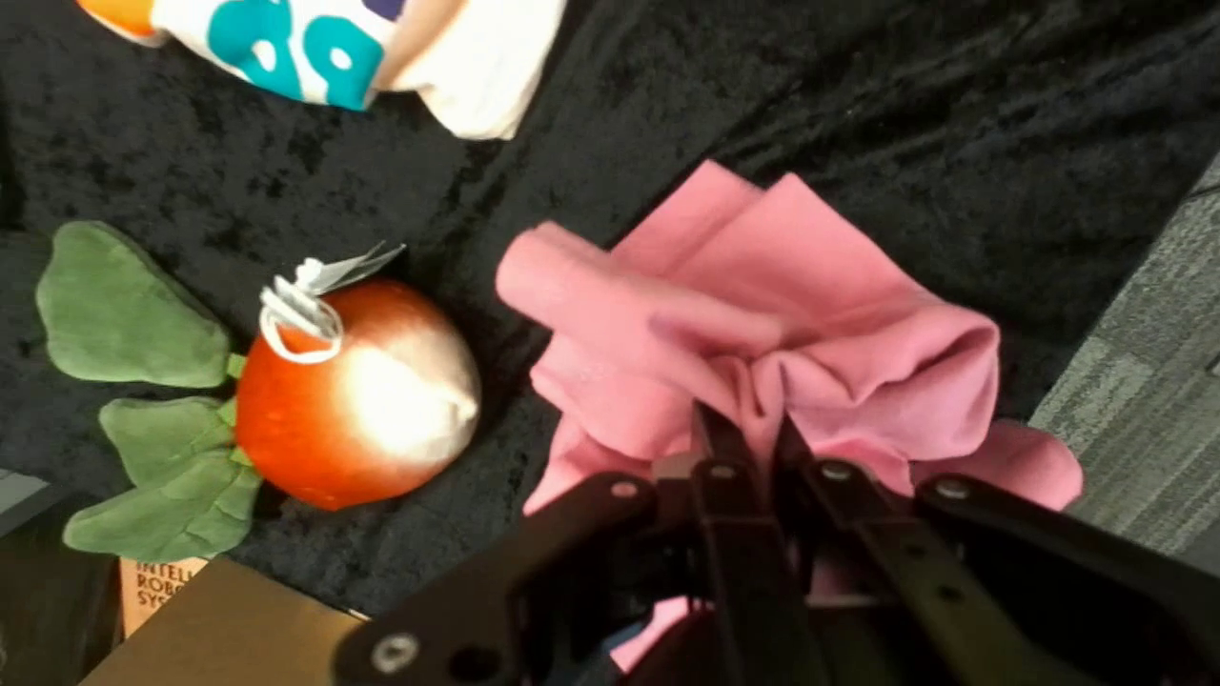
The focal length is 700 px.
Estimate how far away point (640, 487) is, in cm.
12.2
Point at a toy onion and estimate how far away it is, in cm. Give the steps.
Pixel: (357, 404)
Endpoints: (249, 459), (463, 340)
Apparent span = √((463 - 249)² + (459 - 340)²) = 245 px
Real span ≈ 7.6 cm
Depth = focal length × real span / apparent span = 700 × 7.6 / 245 = 21.7 cm
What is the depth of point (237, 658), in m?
0.688
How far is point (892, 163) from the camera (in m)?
0.233
